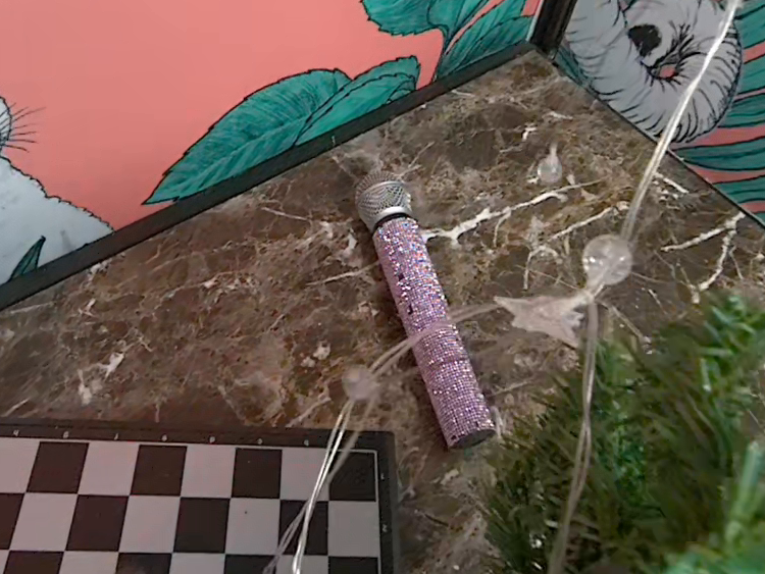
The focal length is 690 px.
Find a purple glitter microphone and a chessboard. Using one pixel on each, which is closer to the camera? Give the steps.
Purple glitter microphone: at (460, 407), depth ≈ 49.9 cm
Chessboard: at (72, 501), depth ≈ 42.9 cm
Comparison: 42.9 < 49.9
Closer: chessboard
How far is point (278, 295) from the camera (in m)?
0.577
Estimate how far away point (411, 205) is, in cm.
61.3
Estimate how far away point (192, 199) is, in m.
0.658
